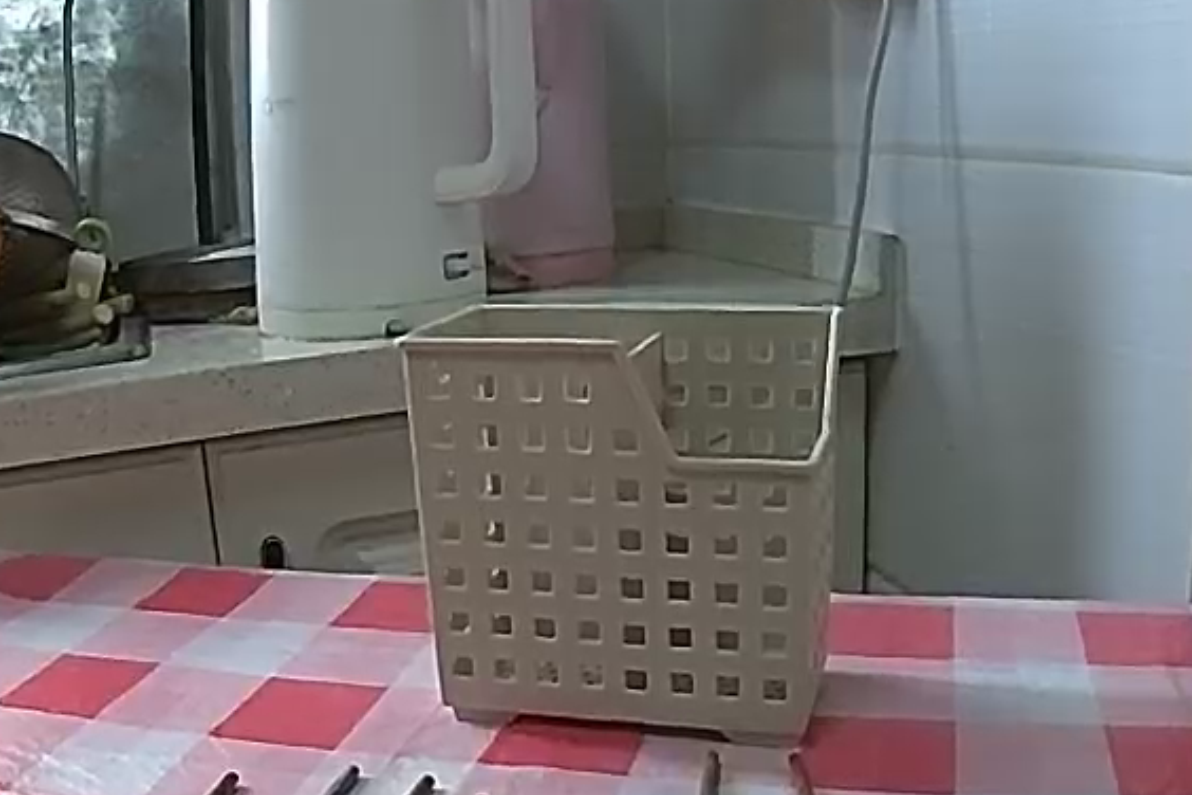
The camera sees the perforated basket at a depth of 45cm.
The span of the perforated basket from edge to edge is 15cm.
